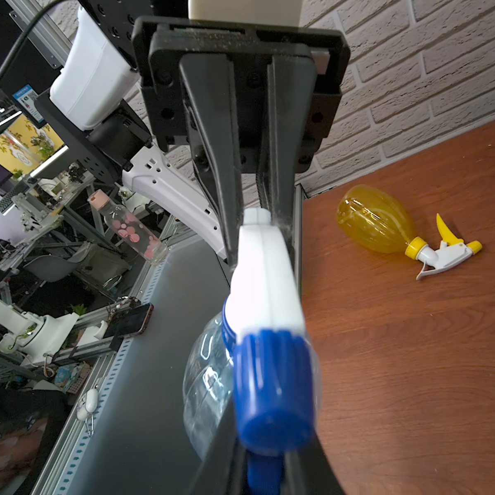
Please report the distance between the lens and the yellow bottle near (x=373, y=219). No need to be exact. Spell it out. Four hundred forty-two millimetres.
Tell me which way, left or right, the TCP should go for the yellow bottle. Right.
